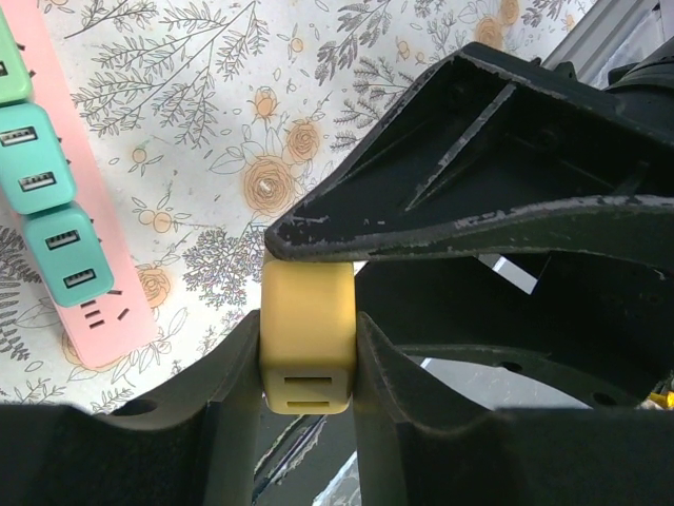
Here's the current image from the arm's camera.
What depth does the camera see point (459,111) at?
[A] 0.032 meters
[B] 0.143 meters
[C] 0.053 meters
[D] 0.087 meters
B
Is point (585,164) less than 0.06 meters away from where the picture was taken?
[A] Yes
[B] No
B
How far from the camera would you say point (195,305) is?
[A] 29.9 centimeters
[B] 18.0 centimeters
A
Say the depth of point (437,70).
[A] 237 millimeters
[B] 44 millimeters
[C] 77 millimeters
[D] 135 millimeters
D
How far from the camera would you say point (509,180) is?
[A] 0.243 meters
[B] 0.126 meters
B
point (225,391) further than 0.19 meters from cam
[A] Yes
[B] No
B
